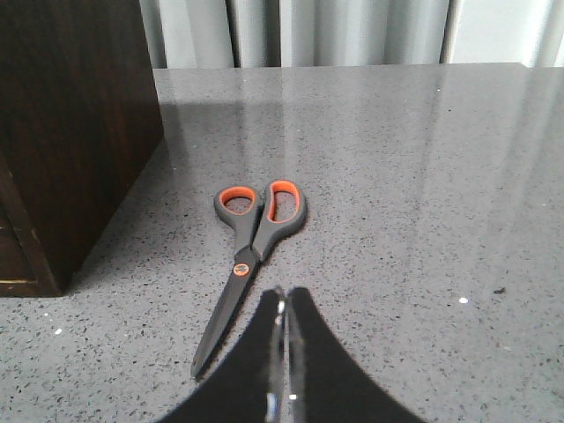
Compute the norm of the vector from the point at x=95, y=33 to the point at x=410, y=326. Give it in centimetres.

about 30.0 centimetres

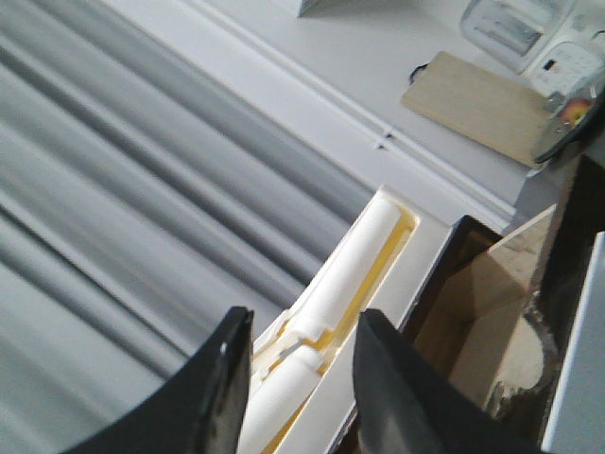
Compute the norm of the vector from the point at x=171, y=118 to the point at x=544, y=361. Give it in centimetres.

about 93.2 centimetres

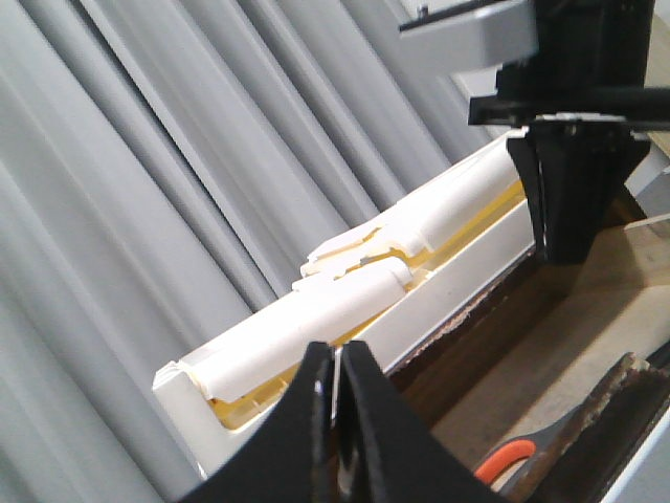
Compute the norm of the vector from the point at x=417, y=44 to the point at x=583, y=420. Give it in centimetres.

about 15.8 centimetres

